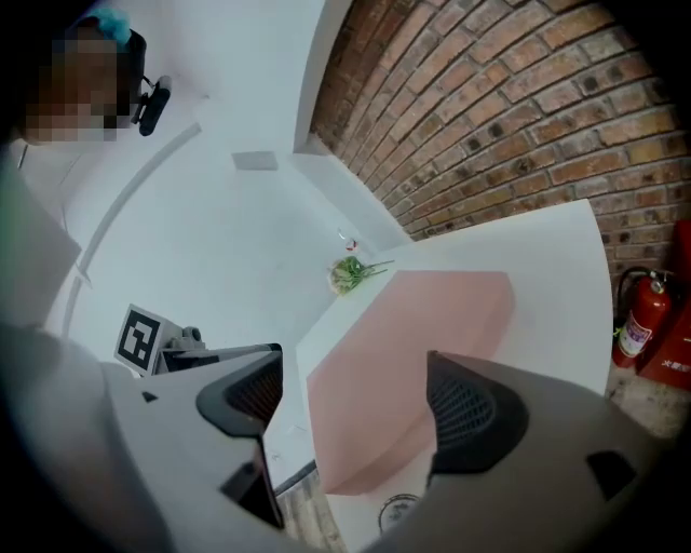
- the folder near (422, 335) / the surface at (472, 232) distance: 306 millimetres
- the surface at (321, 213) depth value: 847 millimetres
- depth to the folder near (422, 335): 186 millimetres
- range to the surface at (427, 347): 169 millimetres
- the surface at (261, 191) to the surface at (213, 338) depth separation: 128 millimetres
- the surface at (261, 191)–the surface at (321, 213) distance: 342 millimetres
